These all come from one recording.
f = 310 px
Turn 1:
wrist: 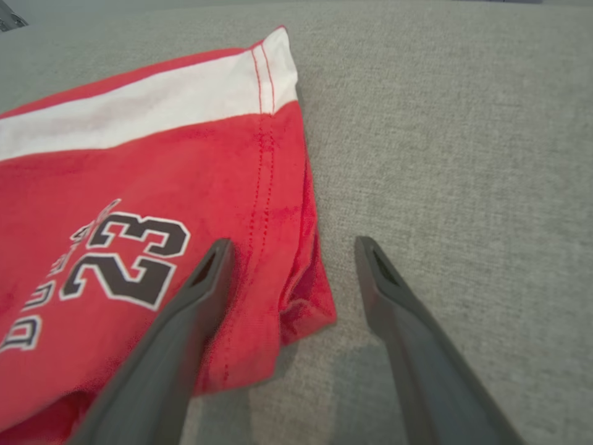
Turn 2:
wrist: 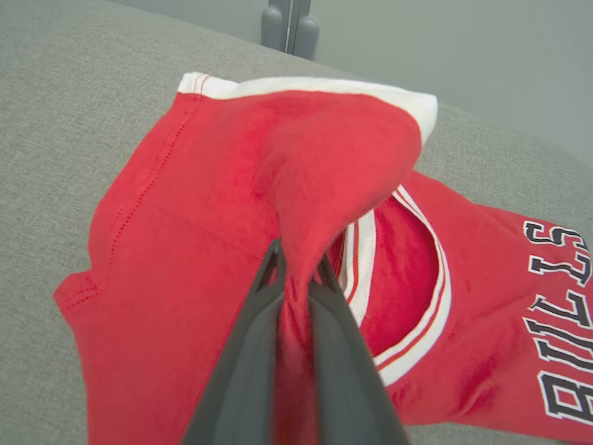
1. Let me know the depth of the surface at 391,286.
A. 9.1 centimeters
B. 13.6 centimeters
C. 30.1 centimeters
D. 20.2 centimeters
D
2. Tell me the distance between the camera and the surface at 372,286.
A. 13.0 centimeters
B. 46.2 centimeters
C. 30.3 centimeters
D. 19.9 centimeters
D
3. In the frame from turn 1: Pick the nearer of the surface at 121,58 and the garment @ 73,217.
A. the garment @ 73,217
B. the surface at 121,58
A
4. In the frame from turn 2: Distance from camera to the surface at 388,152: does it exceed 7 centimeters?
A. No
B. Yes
B
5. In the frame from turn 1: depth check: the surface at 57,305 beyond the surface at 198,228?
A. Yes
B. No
B
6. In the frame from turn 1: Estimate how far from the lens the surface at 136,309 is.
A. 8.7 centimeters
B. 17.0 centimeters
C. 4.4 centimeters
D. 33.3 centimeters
A
